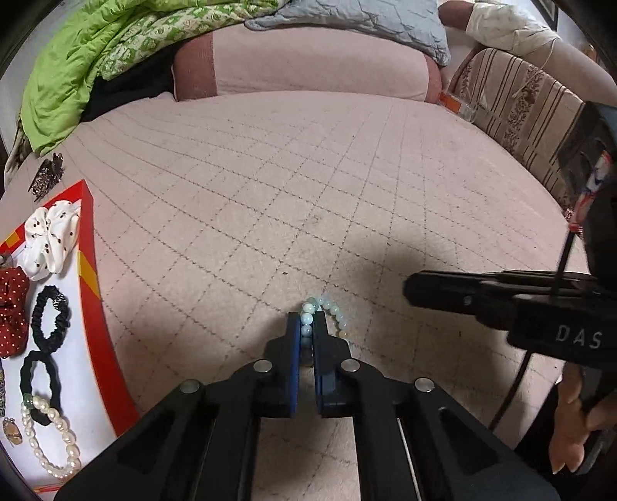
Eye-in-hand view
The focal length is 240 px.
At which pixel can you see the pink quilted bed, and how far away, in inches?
x=308, y=185, 8.8 inches
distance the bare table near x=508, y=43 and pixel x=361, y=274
I'd need a view that shows the bare table, and this one doesn't.
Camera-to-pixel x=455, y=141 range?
15.1 inches.
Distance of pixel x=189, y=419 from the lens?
2.0 inches.
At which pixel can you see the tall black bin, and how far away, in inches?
This image doesn't seem to have a tall black bin in it.
